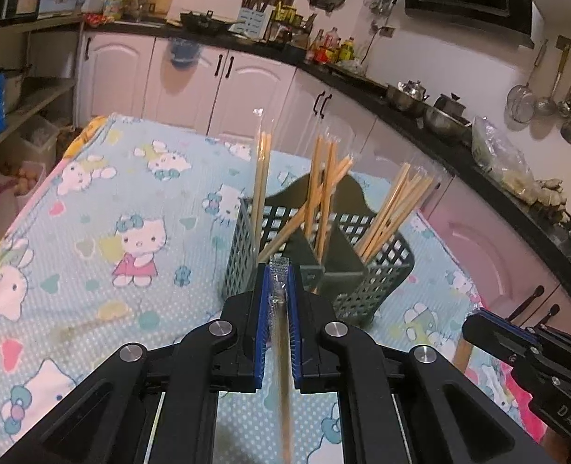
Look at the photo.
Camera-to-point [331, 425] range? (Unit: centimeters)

I'd say 22.9 centimetres.

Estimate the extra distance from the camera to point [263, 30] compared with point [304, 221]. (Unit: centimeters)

The gap is 139.6 centimetres.

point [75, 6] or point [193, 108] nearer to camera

Going with point [75, 6].

